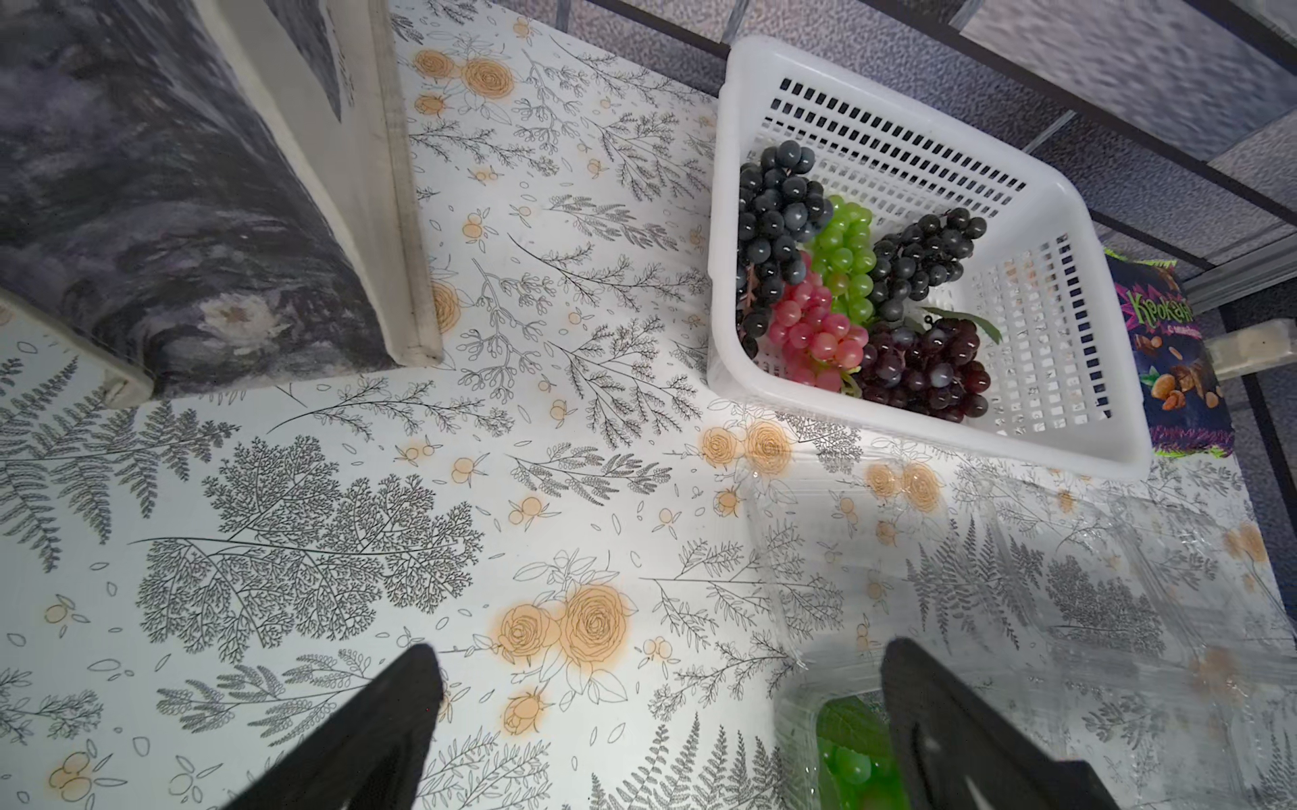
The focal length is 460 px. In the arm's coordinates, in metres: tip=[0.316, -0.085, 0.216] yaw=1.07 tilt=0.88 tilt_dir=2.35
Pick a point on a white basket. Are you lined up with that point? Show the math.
White basket: at (907, 161)
Spot straight below the gripper: (548, 611)
Offset right in the picture ≈ 0.269 m
Offset up in the picture ≈ 0.333 m
Picture right, in the arm's axes = (cos(yaw), sin(yaw)) = (cos(1.07), sin(1.07)) = (0.480, 0.877)
Picture up, in the arm's axes = (-sin(yaw), cos(yaw)) = (-0.877, 0.480)
Move = offset right * picture right + offset up * picture up = 0.269 * (0.480, 0.877) + 0.333 * (-0.877, 0.480) = (-0.163, 0.396) m
New position = tip + move = (0.316, -0.085) + (-0.163, 0.396) = (0.153, 0.311) m
Length of the move = sqrt((-0.163)^2 + 0.396^2) = 0.428 m
Lined up (within 0.02 m)? 0.428 >= 0.02, so no
